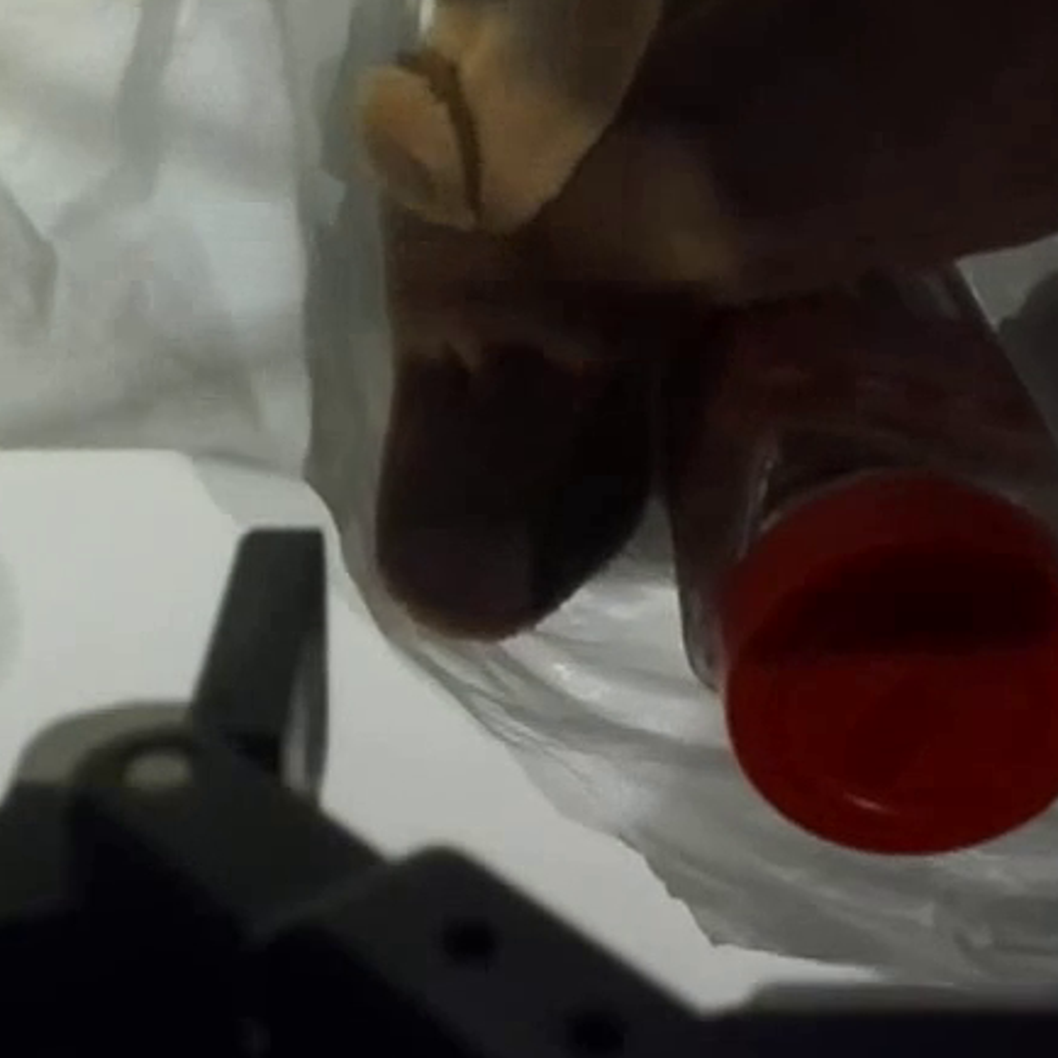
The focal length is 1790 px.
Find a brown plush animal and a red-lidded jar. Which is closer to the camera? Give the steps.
Brown plush animal: pixel (698, 123), depth: about 23.2 cm
Red-lidded jar: pixel (893, 639), depth: about 20.4 cm
Depths: 20.4 < 23.2
Closer: red-lidded jar
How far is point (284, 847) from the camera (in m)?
0.106
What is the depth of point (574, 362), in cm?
24.4
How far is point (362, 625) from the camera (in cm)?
33.0
